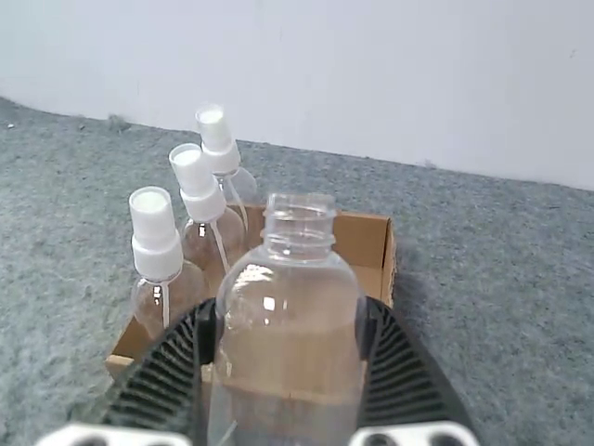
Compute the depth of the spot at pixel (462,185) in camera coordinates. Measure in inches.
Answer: I'd estimate 17.7 in.
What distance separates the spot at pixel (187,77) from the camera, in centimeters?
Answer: The camera is 50.2 cm from the spot at pixel (187,77).
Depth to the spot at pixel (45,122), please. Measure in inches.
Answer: That's 23.0 in.
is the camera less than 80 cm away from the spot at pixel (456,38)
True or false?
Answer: true
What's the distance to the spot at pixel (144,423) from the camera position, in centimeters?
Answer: The camera is 7.7 cm from the spot at pixel (144,423).
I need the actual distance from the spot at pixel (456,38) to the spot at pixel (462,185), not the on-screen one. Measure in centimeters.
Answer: They're about 14.6 cm apart.
